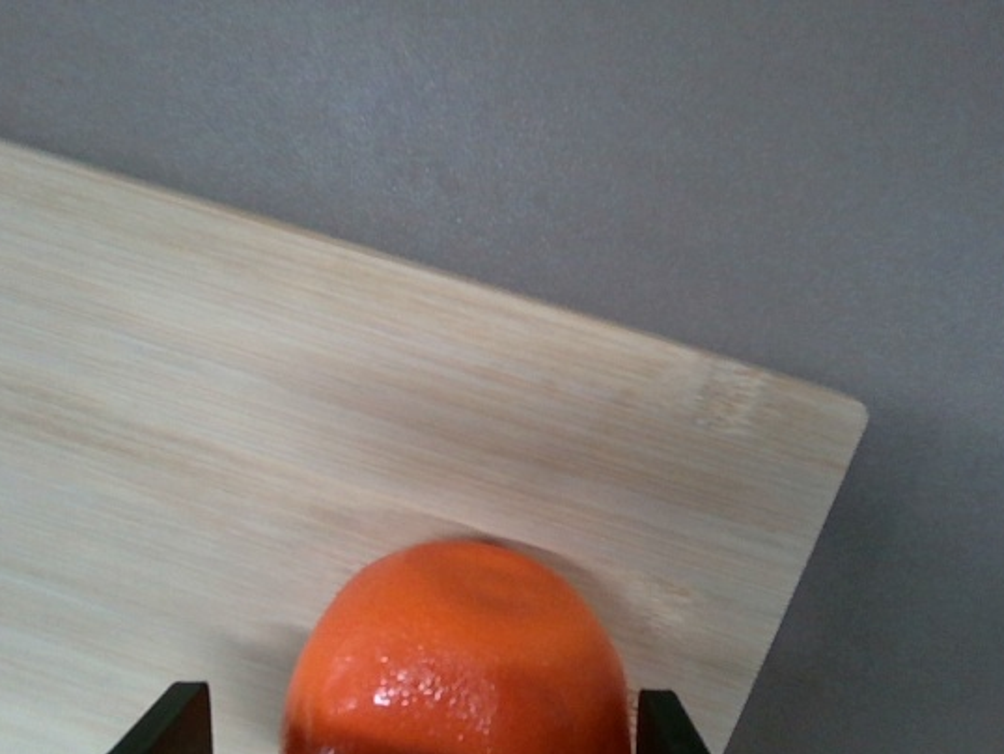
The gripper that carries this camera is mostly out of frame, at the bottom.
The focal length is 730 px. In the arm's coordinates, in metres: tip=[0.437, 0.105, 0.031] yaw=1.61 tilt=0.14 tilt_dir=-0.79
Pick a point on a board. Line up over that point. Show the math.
Board: at (159, 411)
Spot straight below the gripper: (425, 729)
Error right in the picture ≈ -0.069 m
Error up in the picture ≈ 0.071 m
Picture right, in the arm's axes = (cos(yaw), sin(yaw)) = (cos(1.61), sin(1.61)) = (-0.039, 0.999)
Picture up, in the arm's axes = (-sin(yaw), cos(yaw)) = (-0.999, -0.039)
Move = error right × picture right + error up × picture up = -0.069 × (-0.039, 0.999) + 0.071 × (-0.999, -0.039) = (-0.068, -0.072) m
Target = tip + move = (0.437, 0.105) + (-0.068, -0.072) = (0.369, 0.033) m
Length of the move = √((-0.068)² + (-0.072)²) = 0.099 m
Lined up to begin with (within 0.02 m)? 0.099 ≥ 0.02, so no
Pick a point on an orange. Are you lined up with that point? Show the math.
Orange: at (458, 726)
Spot straight below the gripper: (425, 729)
Error right in the picture ≈ 0.011 m
Error up in the picture ≈ 0.018 m
Picture right, in the arm's axes = (cos(yaw), sin(yaw)) = (cos(1.61), sin(1.61)) = (-0.039, 0.999)
Picture up, in the arm's axes = (-sin(yaw), cos(yaw)) = (-0.999, -0.039)
Move = error right × picture right + error up × picture up = 0.011 × (-0.039, 0.999) + 0.018 × (-0.999, -0.039) = (-0.018, 0.010) m
Target = tip + move = (0.437, 0.105) + (-0.018, 0.010) = (0.419, 0.115) m
Length of the move = √((-0.018)² + 0.010²) = 0.021 m
Lined up (within 0.02 m)? 0.021 ≥ 0.02, so no
